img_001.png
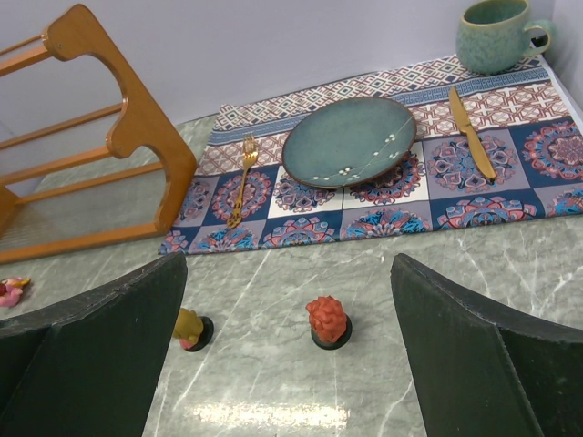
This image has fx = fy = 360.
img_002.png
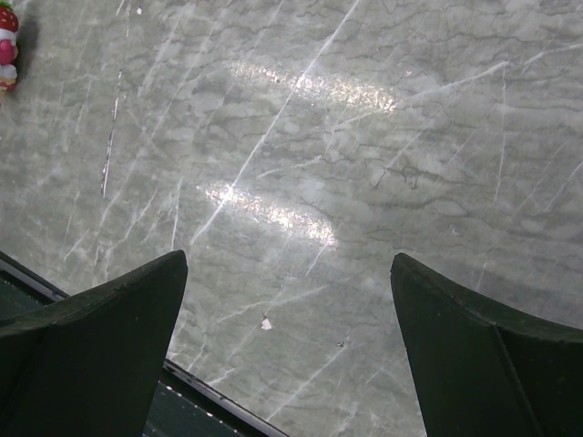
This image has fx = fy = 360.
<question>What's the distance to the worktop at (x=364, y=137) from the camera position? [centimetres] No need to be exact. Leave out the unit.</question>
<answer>21</answer>
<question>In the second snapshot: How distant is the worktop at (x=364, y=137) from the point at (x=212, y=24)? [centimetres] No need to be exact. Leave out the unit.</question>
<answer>13</answer>
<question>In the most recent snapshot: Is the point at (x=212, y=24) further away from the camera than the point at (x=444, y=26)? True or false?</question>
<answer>True.</answer>
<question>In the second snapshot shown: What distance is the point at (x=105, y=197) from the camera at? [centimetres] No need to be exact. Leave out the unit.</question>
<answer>30</answer>
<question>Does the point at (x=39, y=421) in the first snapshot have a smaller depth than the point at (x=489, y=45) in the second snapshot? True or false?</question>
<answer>True.</answer>
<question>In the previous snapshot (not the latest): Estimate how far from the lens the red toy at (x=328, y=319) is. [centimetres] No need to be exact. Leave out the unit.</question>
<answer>35</answer>
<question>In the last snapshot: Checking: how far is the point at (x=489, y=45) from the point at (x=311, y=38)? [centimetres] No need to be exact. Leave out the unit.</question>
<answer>10</answer>
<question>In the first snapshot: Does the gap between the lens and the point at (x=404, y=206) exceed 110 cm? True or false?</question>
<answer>False.</answer>
